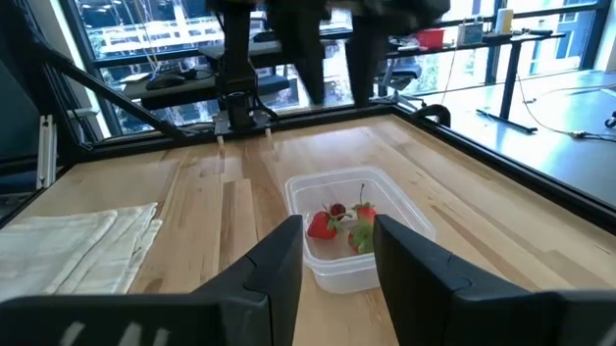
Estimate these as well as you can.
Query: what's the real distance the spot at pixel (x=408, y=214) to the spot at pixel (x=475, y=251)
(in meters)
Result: 0.081 meters
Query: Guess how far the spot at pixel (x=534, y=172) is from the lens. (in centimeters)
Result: 43.4 centimeters
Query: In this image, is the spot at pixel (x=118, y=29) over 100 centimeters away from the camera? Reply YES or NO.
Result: YES
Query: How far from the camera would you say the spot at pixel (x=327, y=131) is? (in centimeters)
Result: 70.4 centimeters
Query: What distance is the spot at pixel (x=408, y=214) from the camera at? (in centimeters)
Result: 32.4 centimeters
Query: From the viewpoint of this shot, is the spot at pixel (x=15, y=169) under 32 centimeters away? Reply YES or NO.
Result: NO
